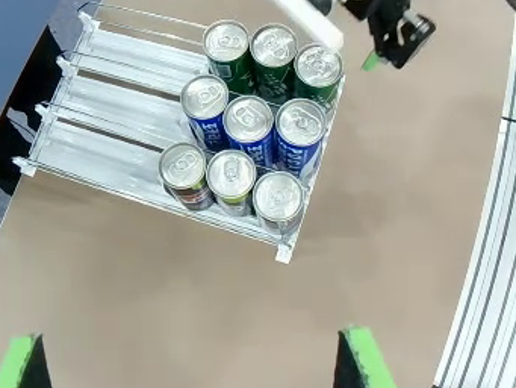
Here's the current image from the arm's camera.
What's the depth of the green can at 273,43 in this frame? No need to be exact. 57cm
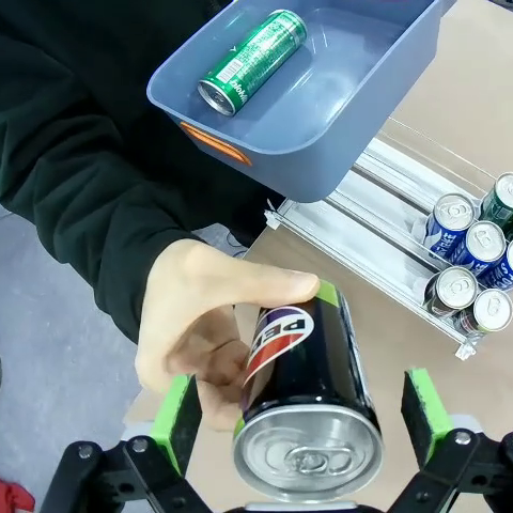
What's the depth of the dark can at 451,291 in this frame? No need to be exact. 44cm
